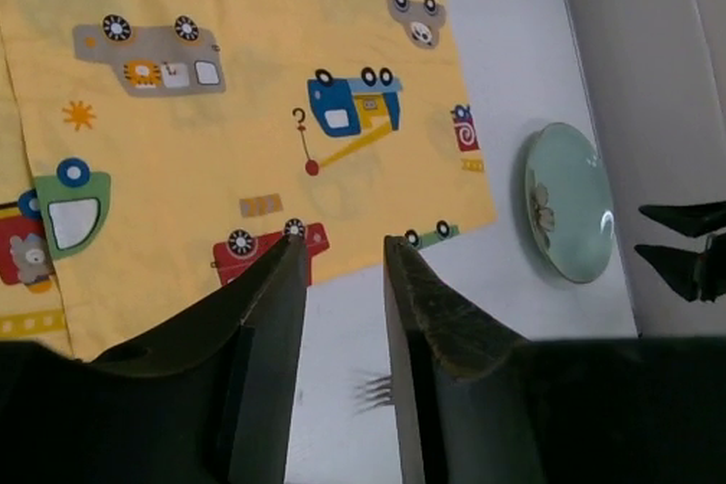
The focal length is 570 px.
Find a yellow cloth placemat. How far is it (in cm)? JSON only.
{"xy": [223, 18], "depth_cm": 42.9}
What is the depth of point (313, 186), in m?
0.459
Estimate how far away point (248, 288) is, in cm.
10.3
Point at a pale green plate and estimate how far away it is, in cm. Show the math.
Position in the image: (569, 200)
Endpoints: (560, 124), (578, 283)
Apparent span = √((578 - 560)² + (283 - 124)²) = 160 px
Physical span ≈ 19.9 cm
Distance = focal length · physical span / apparent span = 570 · 19.9 / 160 = 70.9 cm
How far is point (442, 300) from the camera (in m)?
0.096
